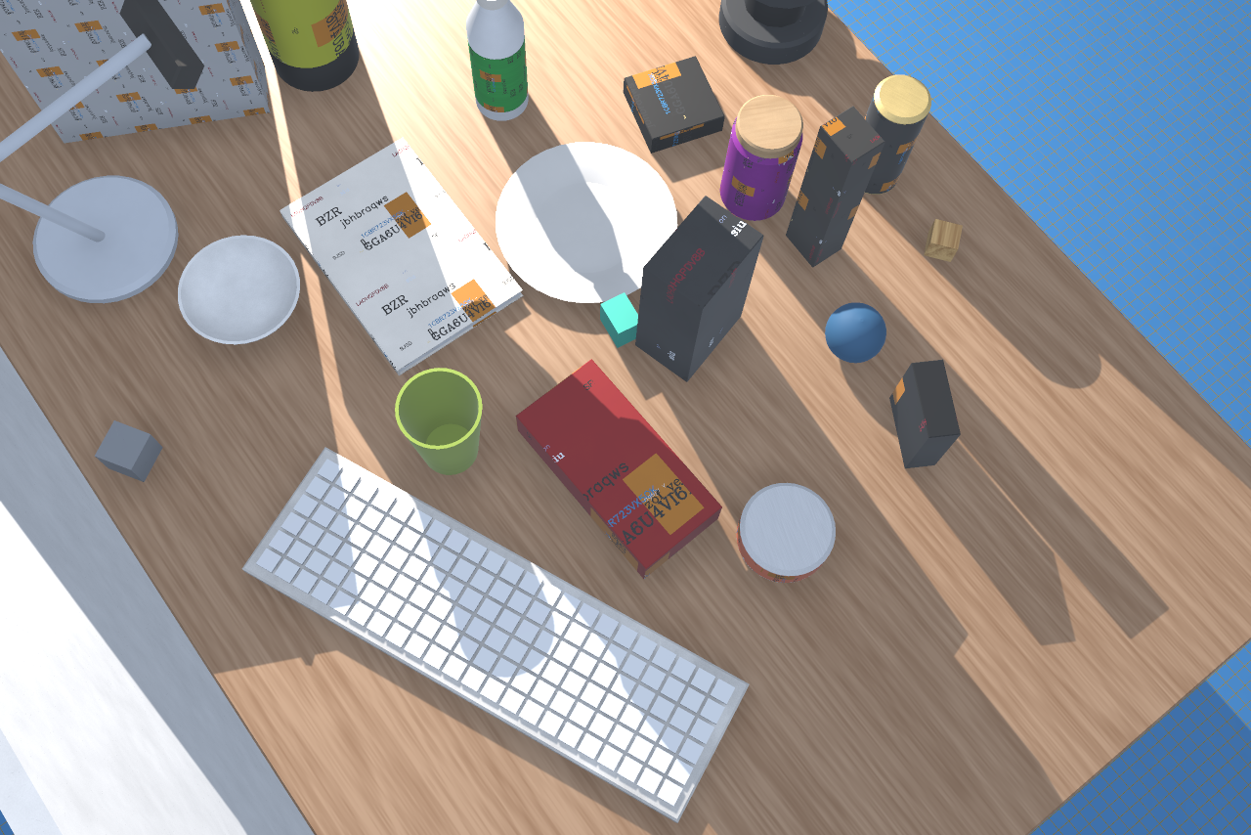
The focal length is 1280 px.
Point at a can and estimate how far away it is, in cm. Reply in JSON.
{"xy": [786, 532], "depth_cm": 112.1}
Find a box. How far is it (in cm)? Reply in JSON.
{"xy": [696, 287], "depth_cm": 105.7}
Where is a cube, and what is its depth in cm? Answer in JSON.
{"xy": [943, 240], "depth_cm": 123.6}
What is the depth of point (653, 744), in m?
1.07
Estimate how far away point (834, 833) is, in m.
1.07
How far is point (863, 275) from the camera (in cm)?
125.1
